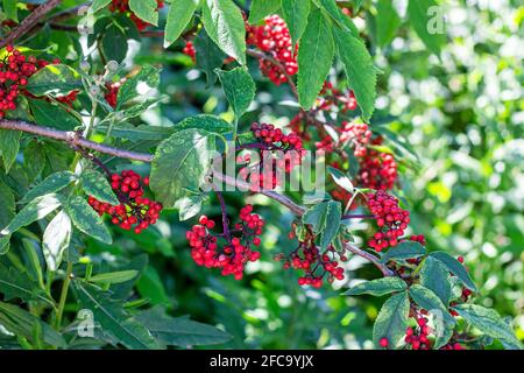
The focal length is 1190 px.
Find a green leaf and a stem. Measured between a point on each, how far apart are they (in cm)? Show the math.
Green leaf: pixel (314, 57), depth: about 77.4 cm
Stem: pixel (63, 296), depth: about 89.4 cm
Gap in the image plane: about 24.9 cm
Depth gap = 89.4 - 77.4 = 12.0 cm
Total distance = sqrt(gap in the image plane^2 + depth gap^2) = sqrt(24.9^2 + 12.0^2) = 27.6 cm
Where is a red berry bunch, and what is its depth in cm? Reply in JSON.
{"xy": [231, 246], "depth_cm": 77.8}
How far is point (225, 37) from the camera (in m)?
0.735
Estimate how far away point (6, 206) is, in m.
0.815
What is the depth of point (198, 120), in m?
0.774
